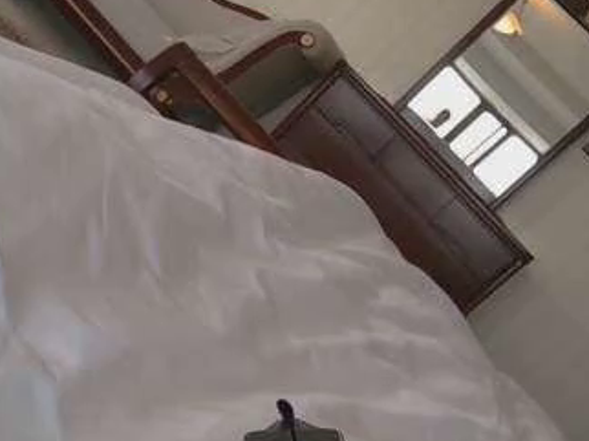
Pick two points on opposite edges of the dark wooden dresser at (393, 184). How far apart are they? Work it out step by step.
Actual size ~ 110.3 cm
Endpoints: (305, 99), (497, 285)
Apparent size = sqrt((497 - 305)**2 + (285 - 99)**2) = 267 px
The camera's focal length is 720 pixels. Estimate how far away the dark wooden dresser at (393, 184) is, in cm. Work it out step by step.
Depth = focal length * actual size / apparent size = 720 * 110.3 / 267 = 297.4 cm
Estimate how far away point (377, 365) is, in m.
0.655
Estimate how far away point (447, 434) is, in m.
0.649
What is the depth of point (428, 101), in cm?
332.2
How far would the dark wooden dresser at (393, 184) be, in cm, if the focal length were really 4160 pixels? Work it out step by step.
Depth = focal length * actual size / apparent size = 4160 * 110.3 / 267 = 1718.5 cm
